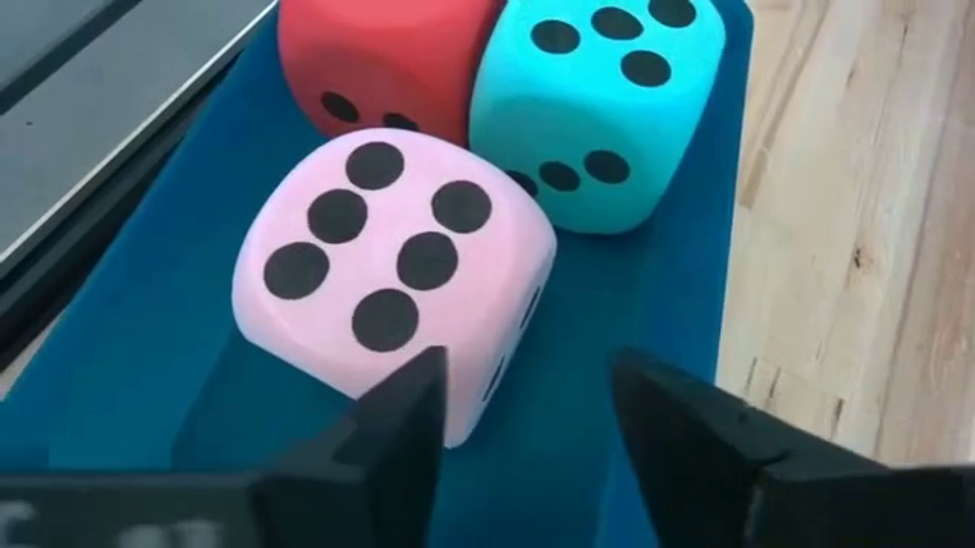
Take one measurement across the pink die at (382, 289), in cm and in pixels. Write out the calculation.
Physical size ≈ 7.6 cm
Edges: (333, 385), (455, 147)
Size in pixels = √((455 - 333)² + (385 - 147)²) = 267 px
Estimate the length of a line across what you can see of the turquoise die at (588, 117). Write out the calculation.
Physical size ≈ 8.1 cm
Edges: (471, 117), (700, 117)
Size in pixels = 700 - 471 = 229 px
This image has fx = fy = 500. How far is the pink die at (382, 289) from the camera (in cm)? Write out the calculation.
Depth = focal length · physical size / size in pixels = 500 · 7.6 / 267 = 14.2 cm
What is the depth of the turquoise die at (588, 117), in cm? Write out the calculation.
Depth = focal length · physical size / size in pixels = 500 · 8.1 / 229 = 17.7 cm
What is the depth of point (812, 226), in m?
0.235
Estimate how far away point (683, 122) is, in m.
0.163
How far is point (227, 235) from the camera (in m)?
0.193
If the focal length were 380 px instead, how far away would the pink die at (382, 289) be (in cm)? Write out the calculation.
Depth = focal length · physical size / size in pixels = 380 · 7.6 / 267 = 10.8 cm
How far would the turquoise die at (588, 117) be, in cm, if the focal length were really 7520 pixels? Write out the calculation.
Depth = focal length · physical size / size in pixels = 7520 · 8.1 / 229 = 266.0 cm
